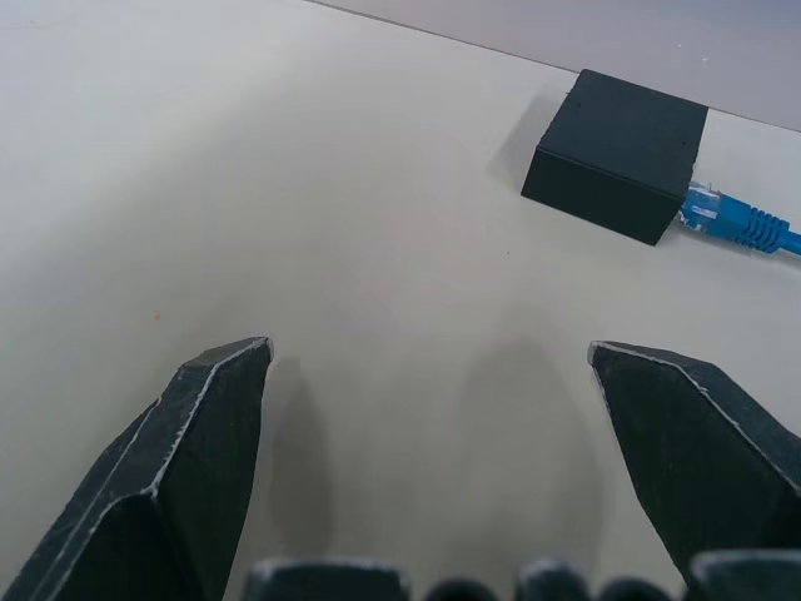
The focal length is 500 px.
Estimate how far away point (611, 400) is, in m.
0.099
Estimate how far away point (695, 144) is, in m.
0.150
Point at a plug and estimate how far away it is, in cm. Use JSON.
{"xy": [731, 219], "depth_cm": 14.3}
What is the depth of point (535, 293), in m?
0.130
